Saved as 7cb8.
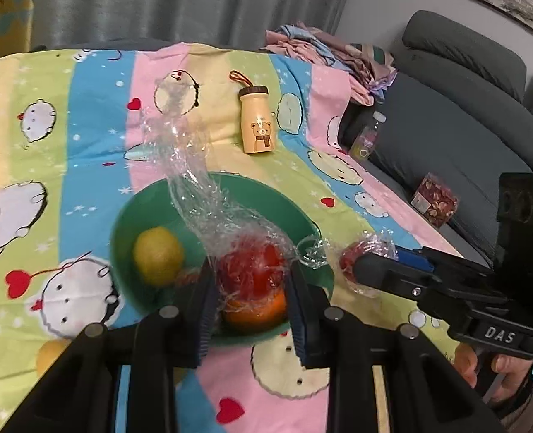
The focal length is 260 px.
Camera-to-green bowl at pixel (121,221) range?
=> 21.2 centimetres
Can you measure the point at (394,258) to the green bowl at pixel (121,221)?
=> 23.0 centimetres
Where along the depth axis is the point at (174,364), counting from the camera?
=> 6.5 centimetres
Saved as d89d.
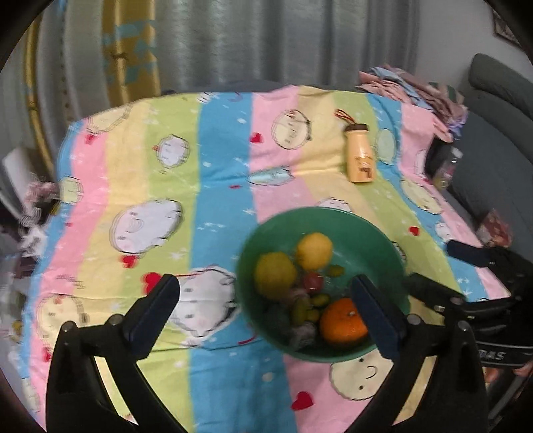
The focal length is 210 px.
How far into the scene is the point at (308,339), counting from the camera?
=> 20.2 centimetres
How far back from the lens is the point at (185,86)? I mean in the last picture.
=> 63.1 centimetres
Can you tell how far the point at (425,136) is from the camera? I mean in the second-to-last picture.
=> 62.4 centimetres
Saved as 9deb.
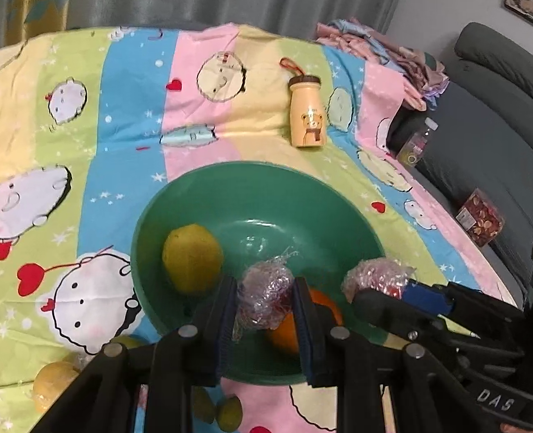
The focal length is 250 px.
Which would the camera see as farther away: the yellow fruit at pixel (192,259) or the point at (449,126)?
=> The point at (449,126)
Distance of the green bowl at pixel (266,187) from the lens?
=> 26.7 centimetres
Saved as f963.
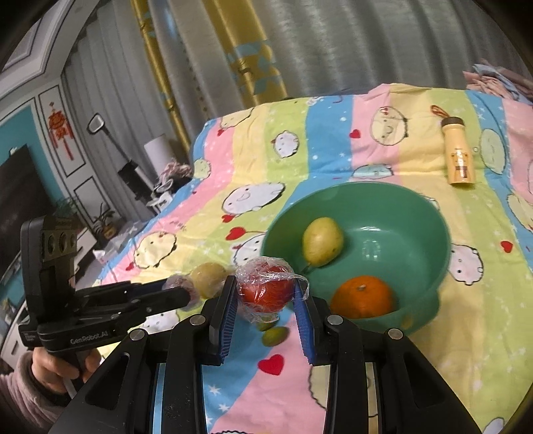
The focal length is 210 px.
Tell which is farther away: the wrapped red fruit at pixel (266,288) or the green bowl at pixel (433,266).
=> The green bowl
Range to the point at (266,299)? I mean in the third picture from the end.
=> 24.9 centimetres
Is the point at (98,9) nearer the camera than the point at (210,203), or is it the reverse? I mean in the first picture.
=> The point at (210,203)
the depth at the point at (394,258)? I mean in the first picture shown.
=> 14.8 centimetres
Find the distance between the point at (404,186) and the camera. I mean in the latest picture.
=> 34.0 centimetres
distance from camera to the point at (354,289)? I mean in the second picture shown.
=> 10.3 centimetres
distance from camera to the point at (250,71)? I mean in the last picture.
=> 75.4 centimetres
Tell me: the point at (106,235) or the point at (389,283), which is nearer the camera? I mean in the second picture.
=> The point at (389,283)
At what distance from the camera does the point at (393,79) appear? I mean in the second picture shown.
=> 47.0 centimetres
